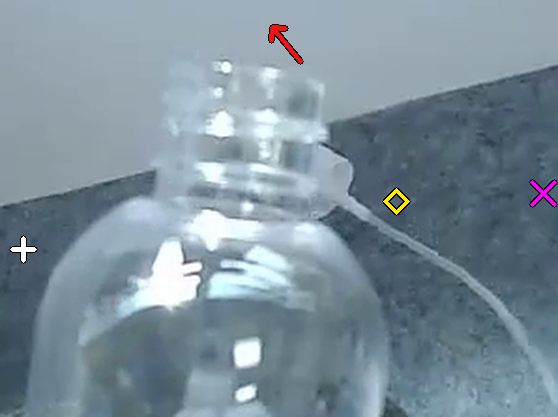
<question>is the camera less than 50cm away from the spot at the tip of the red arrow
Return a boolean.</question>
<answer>true</answer>
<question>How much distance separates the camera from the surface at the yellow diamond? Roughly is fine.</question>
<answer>~30cm</answer>
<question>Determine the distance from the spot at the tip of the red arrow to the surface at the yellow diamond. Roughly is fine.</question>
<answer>~7cm</answer>
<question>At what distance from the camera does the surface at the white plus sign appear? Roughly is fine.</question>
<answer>~30cm</answer>
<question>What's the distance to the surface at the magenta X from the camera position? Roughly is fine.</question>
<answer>~29cm</answer>
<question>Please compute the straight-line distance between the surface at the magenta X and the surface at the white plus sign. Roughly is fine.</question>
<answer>~18cm</answer>
